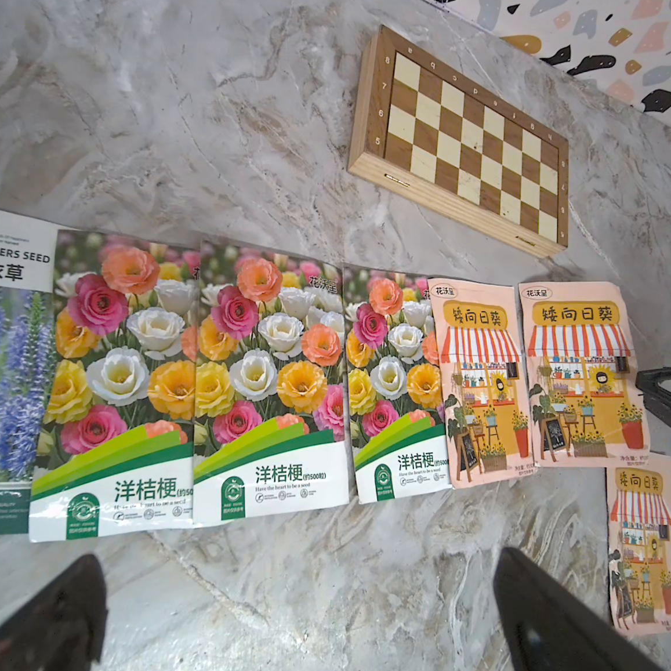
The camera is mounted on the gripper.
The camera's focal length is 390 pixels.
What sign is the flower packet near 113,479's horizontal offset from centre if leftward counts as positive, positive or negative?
Positive

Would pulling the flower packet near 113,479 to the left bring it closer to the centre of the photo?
No

